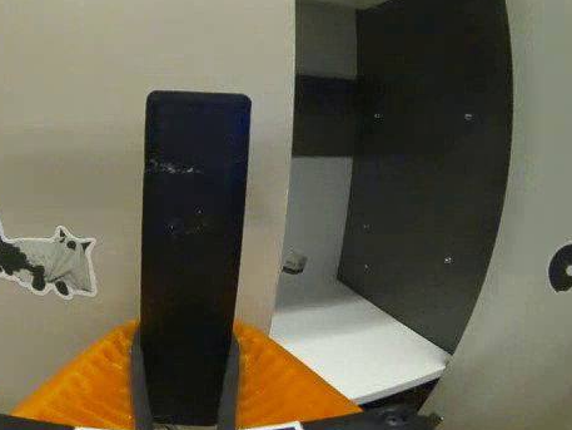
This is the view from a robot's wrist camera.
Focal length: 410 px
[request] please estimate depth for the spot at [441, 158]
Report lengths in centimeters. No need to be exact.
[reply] ~41 cm
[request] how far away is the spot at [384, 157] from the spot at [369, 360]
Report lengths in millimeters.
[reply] ~278 mm
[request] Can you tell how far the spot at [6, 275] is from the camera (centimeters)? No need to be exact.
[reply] ~14 cm
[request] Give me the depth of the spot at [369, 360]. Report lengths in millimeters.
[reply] ~420 mm
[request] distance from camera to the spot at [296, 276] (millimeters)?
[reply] ~580 mm
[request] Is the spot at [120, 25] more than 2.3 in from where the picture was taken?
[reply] yes
